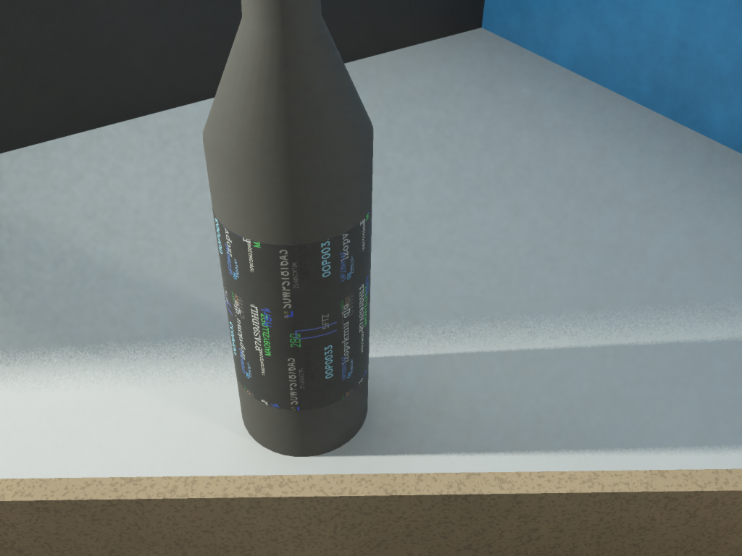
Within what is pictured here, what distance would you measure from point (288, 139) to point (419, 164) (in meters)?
0.382

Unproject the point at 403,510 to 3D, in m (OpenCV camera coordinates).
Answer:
(0.009, 0.066, 0.212)

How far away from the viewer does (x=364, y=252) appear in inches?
14.13

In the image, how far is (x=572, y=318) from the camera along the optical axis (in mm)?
517

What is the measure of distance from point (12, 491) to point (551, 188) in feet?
1.727

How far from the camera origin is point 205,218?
23.71 inches

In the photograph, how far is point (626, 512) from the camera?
0.216 metres

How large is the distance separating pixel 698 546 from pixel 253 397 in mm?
241

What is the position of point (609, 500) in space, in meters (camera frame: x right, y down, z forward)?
(0.067, 0.063, 0.212)

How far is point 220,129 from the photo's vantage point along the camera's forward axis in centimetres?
31.1

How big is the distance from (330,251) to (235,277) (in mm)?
50

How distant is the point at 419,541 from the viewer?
22.2 centimetres

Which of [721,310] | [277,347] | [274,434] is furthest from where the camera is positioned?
[721,310]

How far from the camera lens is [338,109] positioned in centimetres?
30.8

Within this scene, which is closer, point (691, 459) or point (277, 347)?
point (277, 347)

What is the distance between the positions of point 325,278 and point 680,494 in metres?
0.183

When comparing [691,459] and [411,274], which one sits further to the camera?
[411,274]

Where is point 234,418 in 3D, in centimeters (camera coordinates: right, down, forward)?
(-8.1, 8.4, 44.4)

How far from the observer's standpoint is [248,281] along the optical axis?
348 millimetres

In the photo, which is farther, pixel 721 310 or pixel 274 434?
pixel 721 310

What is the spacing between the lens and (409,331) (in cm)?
50.5

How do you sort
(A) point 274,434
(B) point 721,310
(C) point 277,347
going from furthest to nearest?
(B) point 721,310, (A) point 274,434, (C) point 277,347

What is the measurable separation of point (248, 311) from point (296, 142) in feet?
0.318
